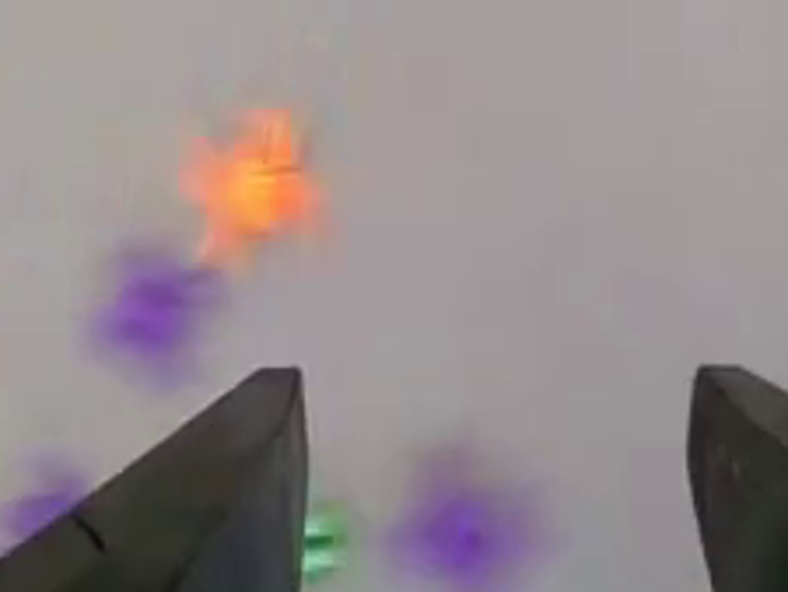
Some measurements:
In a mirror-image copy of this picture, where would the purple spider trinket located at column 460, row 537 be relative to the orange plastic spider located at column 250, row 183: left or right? Left.
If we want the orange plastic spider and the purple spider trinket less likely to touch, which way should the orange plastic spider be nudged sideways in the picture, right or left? Left.
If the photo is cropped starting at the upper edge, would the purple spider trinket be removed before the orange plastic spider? No.
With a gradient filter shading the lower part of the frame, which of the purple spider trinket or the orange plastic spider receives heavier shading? The purple spider trinket.
